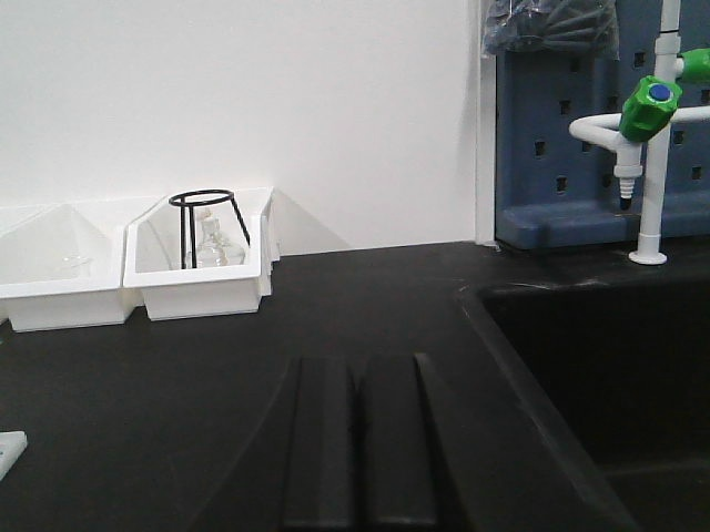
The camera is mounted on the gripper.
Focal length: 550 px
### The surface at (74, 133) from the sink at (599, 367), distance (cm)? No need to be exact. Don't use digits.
seventy-nine centimetres

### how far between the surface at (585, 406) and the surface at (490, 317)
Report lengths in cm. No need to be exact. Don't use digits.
twenty-one centimetres

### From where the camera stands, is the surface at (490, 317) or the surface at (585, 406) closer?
the surface at (490, 317)

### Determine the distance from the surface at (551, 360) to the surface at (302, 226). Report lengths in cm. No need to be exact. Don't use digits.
forty-two centimetres

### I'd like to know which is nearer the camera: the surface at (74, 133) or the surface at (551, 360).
the surface at (551, 360)

